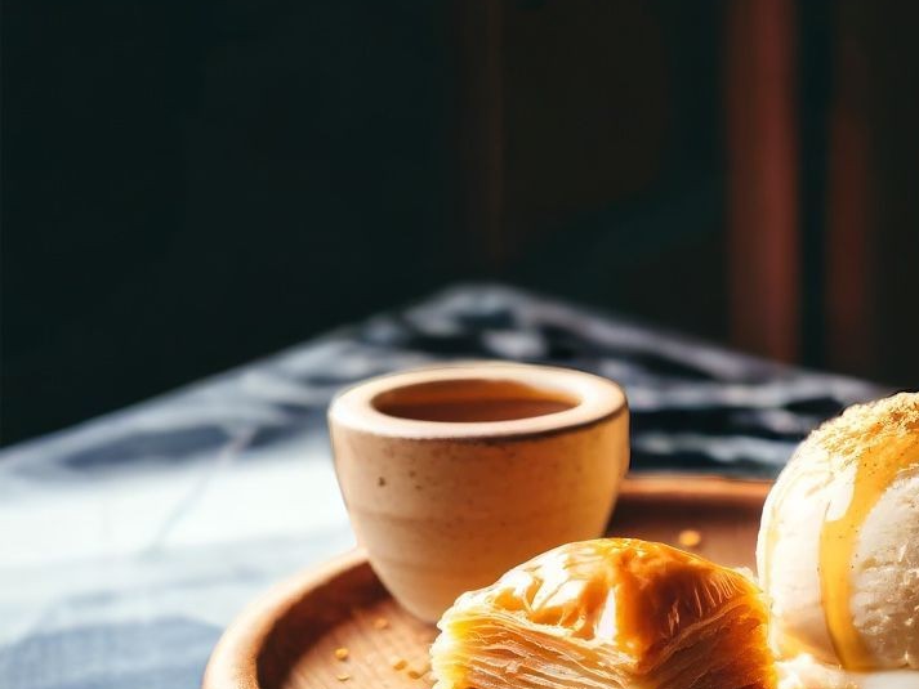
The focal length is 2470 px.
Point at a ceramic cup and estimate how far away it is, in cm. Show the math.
Location: (476, 471)
Endpoints: (347, 505), (629, 426)
Apparent size = sqrt((629 - 347)^2 + (505 - 426)^2) = 293 px
True size ≈ 6.8 cm
Depth = focal length * true size / apparent size = 2470 * 6.8 / 293 = 57.3 cm
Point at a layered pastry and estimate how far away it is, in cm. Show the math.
Location: (611, 660)
Endpoints: (432, 657), (770, 662)
Apparent size = sqrt((770 - 432)^2 + (662 - 657)^2) = 338 px
True size ≈ 6.9 cm
Depth = focal length * true size / apparent size = 2470 * 6.9 / 338 = 50.4 cm
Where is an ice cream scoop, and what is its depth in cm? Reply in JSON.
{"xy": [915, 559], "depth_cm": 52.0}
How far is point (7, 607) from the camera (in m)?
0.626
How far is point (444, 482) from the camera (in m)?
0.564
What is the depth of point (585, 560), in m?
0.507
